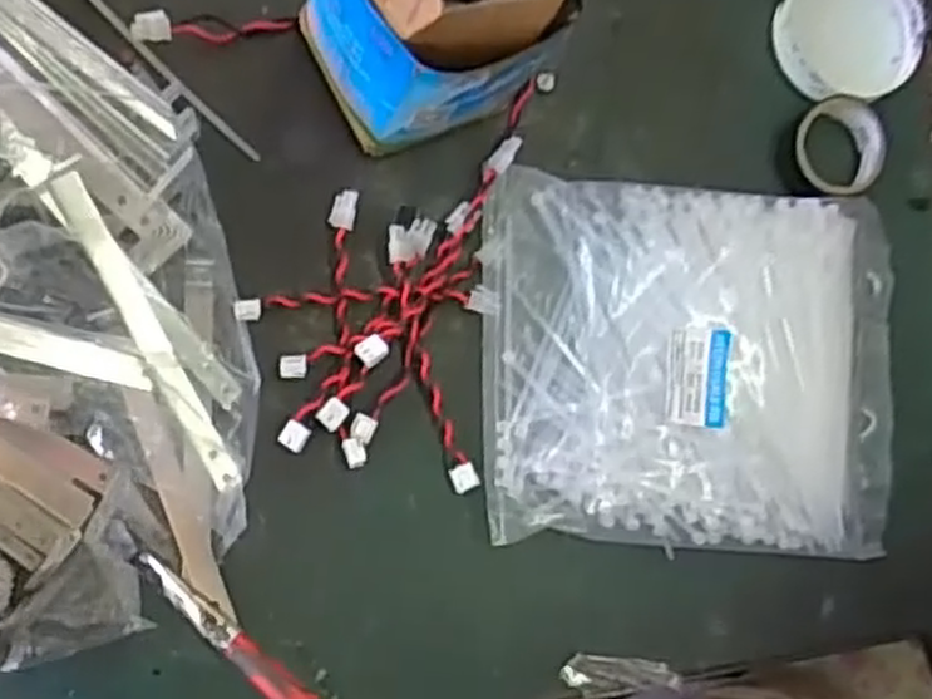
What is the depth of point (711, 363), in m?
0.544
